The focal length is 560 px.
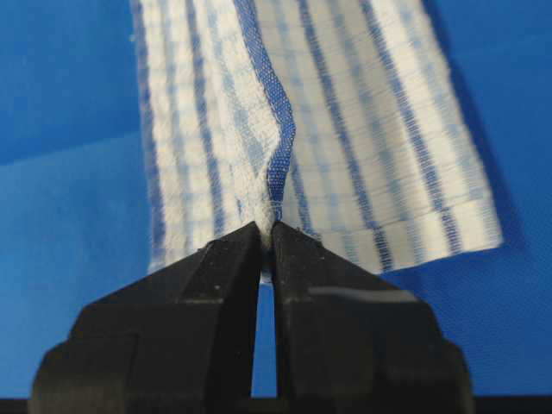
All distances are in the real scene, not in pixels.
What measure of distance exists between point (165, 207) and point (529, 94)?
0.153m

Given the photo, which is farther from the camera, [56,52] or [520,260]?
[56,52]

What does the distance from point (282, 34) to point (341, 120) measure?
0.048 metres

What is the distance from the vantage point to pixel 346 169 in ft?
0.742

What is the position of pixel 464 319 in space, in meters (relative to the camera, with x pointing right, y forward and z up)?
(0.069, 0.200, -0.037)

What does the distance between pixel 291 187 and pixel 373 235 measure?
0.124ft

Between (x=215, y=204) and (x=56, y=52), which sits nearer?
(x=215, y=204)

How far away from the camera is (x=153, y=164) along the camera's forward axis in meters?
0.247

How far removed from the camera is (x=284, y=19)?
24.5 centimetres

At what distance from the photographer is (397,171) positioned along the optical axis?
0.222 m

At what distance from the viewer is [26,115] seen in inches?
10.77

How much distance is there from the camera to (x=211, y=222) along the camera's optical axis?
0.758 ft

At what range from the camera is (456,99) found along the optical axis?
223mm

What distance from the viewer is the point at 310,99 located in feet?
0.774

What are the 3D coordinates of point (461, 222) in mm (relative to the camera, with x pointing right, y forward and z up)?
(70, 209, -3)

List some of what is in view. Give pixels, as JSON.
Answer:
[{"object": "blue-hemmed ridge", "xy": [274, 185]}]
